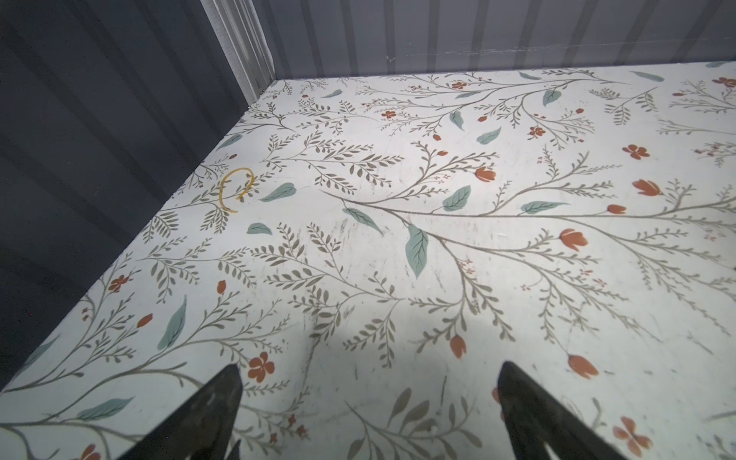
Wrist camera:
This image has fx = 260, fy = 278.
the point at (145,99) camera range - 271 mm
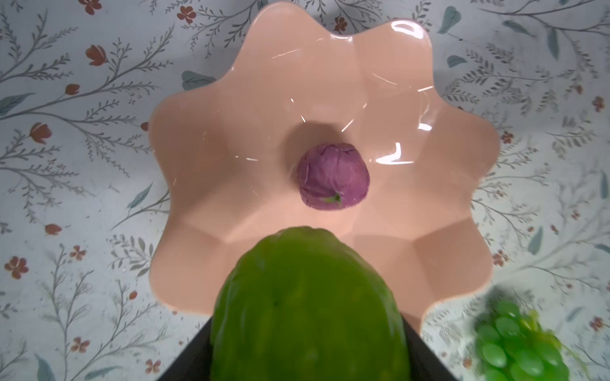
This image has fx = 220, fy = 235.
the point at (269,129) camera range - 184 mm
